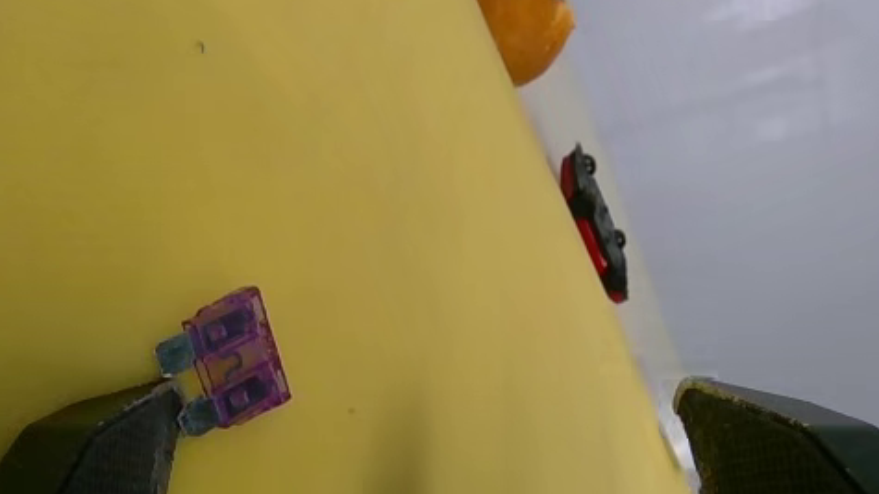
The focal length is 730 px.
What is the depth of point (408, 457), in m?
0.154
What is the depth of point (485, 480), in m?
0.191
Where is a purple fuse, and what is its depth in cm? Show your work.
Position in the image: (232, 359)
Edges: (202, 308), (243, 423)
Size in the image = √((243 − 202)² + (423 − 308)²) = 122 px
Physical size ≈ 1.7 cm
Depth = focal length × physical size ÷ size in the image = 730 × 1.7 ÷ 122 = 10.2 cm
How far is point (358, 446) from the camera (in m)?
0.138
